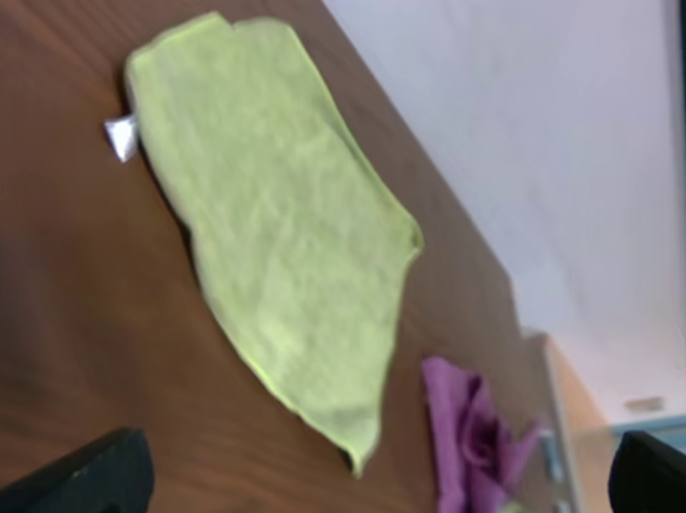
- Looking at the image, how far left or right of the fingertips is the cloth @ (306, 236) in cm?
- left by 5.6 cm
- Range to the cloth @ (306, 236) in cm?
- 39.7 cm
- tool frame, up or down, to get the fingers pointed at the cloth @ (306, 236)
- down
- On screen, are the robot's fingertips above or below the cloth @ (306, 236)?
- below
